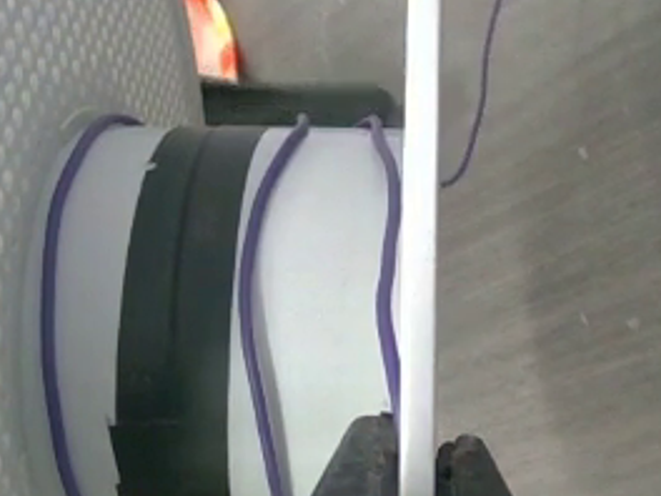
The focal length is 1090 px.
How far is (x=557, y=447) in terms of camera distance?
0.369m

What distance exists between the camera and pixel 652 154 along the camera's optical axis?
347mm

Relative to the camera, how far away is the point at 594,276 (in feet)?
1.189

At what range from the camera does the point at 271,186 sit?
0.569 ft

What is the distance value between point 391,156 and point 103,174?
0.045m

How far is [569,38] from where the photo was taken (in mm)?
382

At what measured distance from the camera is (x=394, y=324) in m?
0.164

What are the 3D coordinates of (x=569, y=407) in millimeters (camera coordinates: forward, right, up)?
(365, 83, -55)

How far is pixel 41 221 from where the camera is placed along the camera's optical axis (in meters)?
0.166

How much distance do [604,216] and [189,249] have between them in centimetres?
22.3

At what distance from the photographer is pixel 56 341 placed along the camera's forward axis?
167 millimetres

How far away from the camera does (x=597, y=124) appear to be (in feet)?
1.206

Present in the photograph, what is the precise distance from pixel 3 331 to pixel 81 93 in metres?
0.043

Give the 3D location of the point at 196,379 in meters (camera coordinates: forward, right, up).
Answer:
(0.167, -0.020, -0.020)

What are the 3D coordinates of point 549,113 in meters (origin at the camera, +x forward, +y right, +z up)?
(0.387, 0.080, 0.048)
